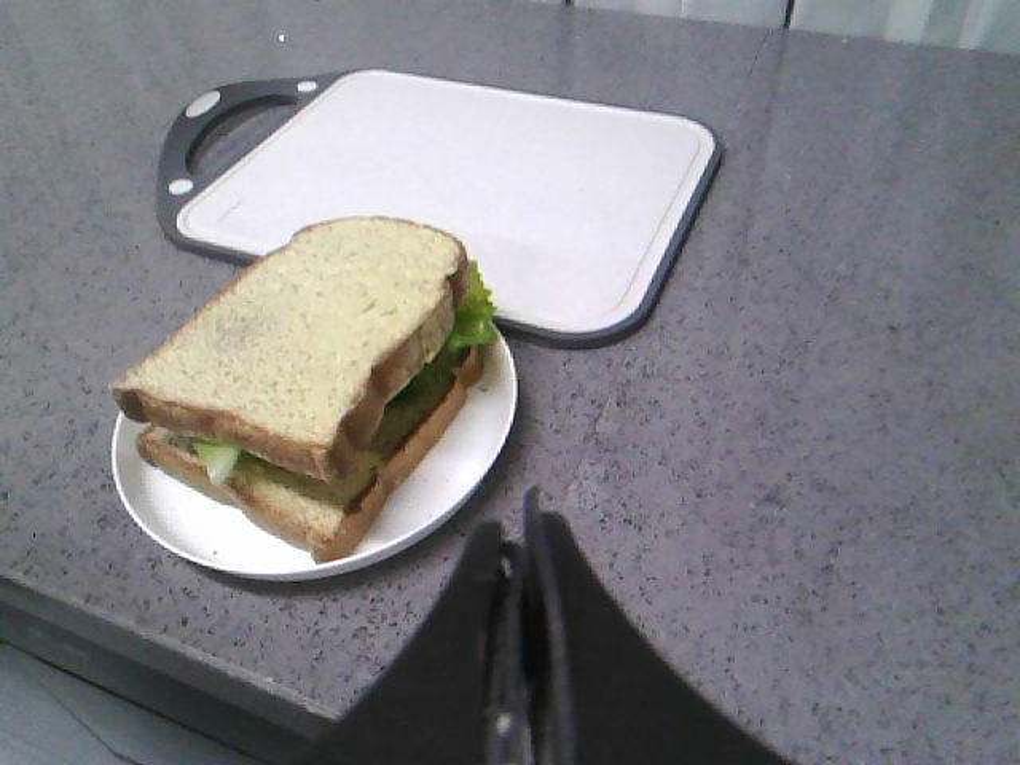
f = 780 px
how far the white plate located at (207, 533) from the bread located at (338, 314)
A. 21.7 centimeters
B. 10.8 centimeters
B. 10.8 centimeters
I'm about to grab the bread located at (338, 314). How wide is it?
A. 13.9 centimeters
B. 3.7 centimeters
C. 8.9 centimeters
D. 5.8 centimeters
A. 13.9 centimeters
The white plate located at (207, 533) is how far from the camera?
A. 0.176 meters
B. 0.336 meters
B. 0.336 meters
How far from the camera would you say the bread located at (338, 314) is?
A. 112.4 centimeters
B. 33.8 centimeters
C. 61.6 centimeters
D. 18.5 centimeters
B. 33.8 centimeters
